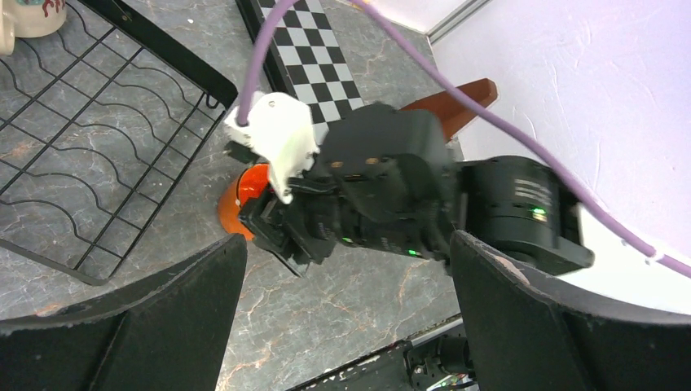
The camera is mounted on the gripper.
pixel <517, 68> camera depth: 0.83 meters.
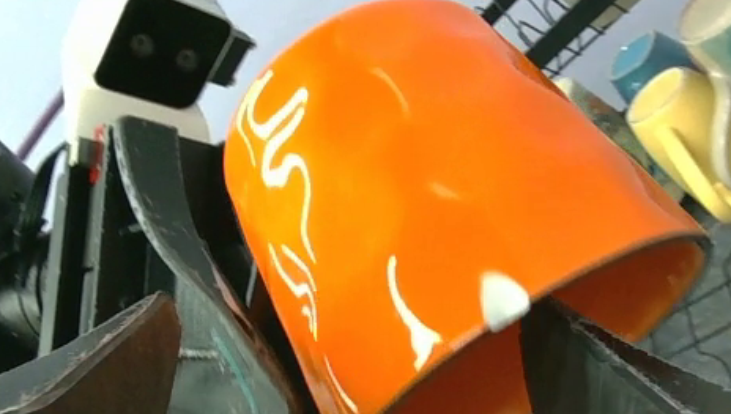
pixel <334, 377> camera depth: 0.13 meters.
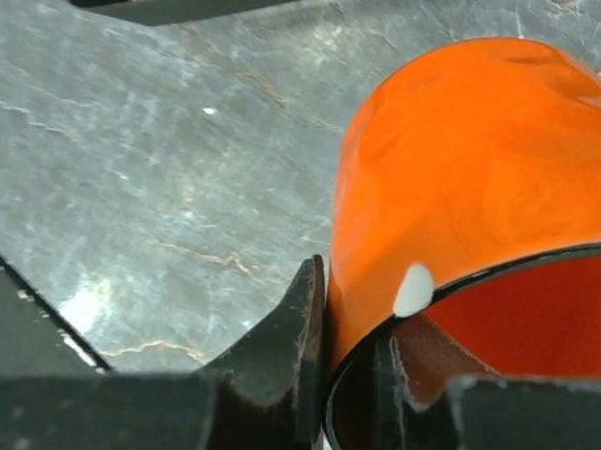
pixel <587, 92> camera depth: 0.12 meters.
